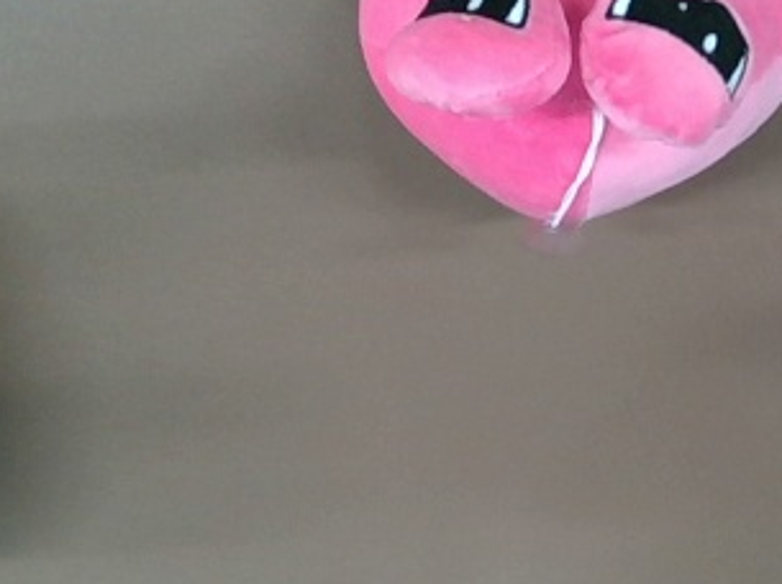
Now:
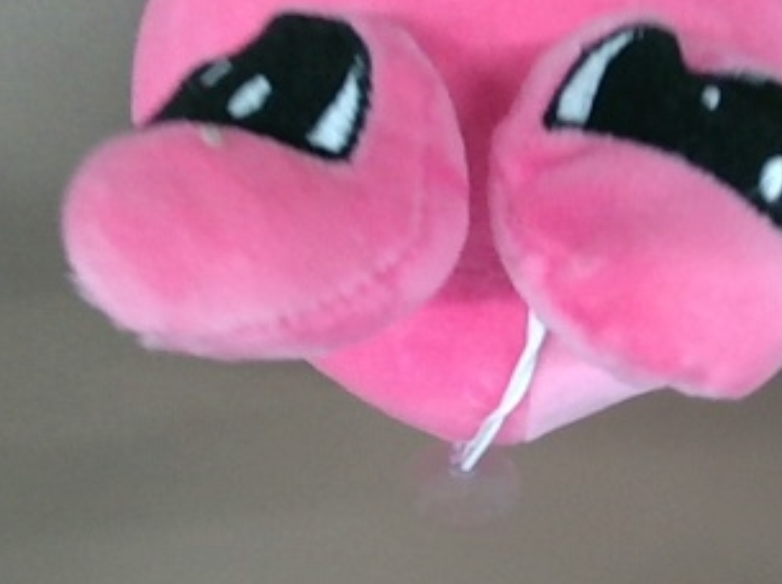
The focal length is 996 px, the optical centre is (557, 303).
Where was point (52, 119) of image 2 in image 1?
[277, 42]
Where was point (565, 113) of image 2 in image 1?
[615, 12]
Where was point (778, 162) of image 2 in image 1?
[712, 35]
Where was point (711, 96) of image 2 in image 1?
[683, 5]
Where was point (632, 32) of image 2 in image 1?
out of view
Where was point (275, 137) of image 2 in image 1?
[491, 18]
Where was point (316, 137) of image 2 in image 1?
[508, 18]
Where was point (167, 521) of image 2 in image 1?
[335, 321]
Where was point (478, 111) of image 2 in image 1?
[571, 17]
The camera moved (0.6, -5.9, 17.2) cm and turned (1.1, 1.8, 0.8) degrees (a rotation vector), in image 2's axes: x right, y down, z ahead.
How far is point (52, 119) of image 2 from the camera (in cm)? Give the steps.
In image 1: (277, 42)
Lens distortion: small
Corrected for the turn = (277, 42) rotated by (-1.1, -1.8, -0.8) degrees = (241, 64)
Parallax in x = 241 - 52 = 189 px
Pixels from centre = 241 - 557 = -316 px
Depth = (focal length * move right - pixels from centre * move ahead) / parallax = (996 * 0.6 - (-316) * 17.2) / 189 = (597.6 - (-5435.2)) / 189 = 6032.8 / 189 = 31.9 cm
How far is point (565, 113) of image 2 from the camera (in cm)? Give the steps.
In image 1: (615, 12)
Lens distortion: small
Corrected for the turn = (615, 12) rotated by (-1.1, -1.8, -0.8) degrees = (580, 32)
Parallax in y = 32 - 113 = -81 px
Pixels from centre = 32 - 303 = -271 px
Depth = (focal length * move down - pixels from centre * move ahead) / parallax = (996 * (-5.9) - (-271) * 17.2) / (-81) = (-5876.4 - (-4661.2)) / (-81) = -1215.2 / (-81) = 15.0 cm
